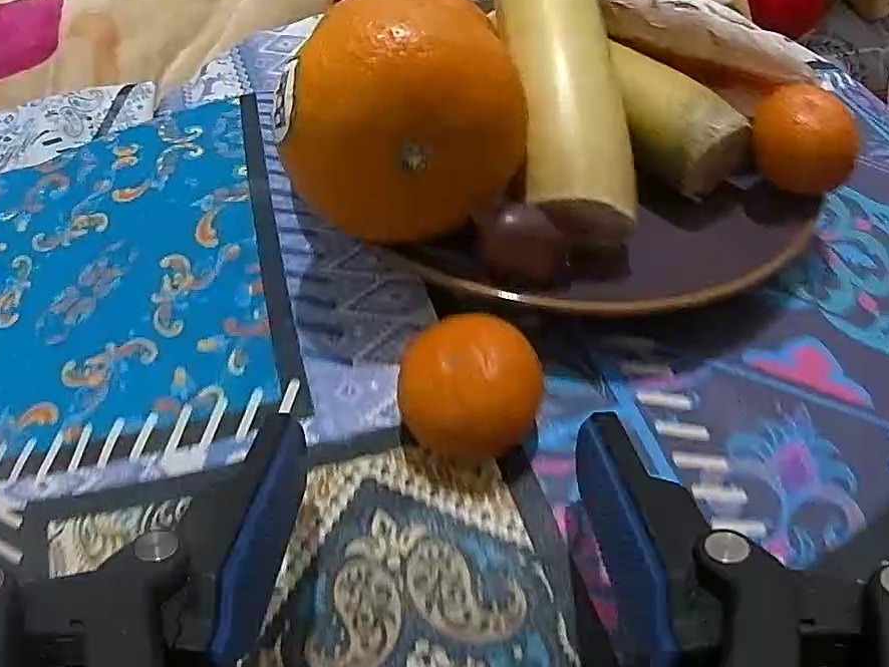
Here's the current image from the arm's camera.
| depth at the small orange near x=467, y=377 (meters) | 0.129 |
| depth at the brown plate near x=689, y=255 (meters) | 0.174 |
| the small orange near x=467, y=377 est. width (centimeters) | 3.2 |
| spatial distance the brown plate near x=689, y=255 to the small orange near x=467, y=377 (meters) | 0.086 |
